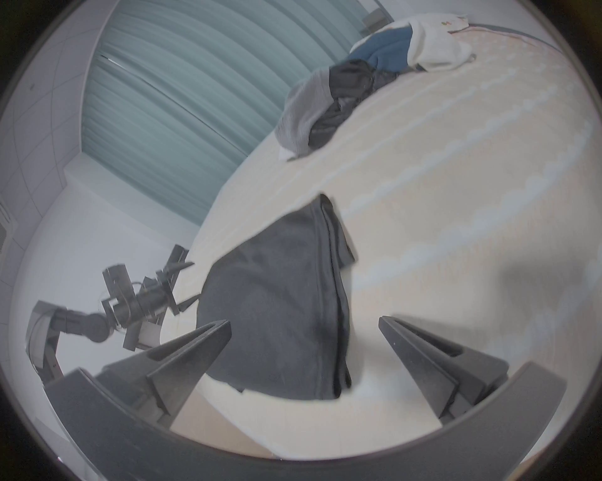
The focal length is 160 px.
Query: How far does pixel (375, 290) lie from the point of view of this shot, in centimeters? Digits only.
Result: 11.2
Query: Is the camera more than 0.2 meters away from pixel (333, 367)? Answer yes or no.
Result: no
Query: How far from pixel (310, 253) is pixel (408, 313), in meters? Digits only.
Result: 0.103
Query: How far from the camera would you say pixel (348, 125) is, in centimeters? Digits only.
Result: 26.4
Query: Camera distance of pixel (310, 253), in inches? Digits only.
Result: 6.5
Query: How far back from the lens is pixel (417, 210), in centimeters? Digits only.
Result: 11.4
